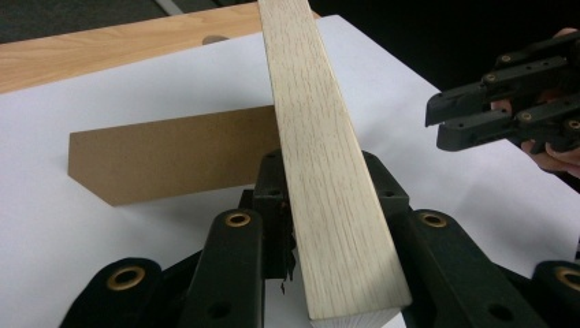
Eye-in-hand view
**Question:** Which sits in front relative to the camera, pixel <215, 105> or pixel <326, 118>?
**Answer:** Pixel <326, 118>

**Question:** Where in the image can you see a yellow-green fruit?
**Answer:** Can't see any yellow-green fruit

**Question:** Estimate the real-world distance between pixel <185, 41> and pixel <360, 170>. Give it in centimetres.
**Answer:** 41.2 cm

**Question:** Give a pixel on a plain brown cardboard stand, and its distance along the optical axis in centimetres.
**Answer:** <171, 149>, 22.0 cm

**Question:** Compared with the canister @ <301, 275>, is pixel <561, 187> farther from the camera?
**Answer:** Can't see any canister

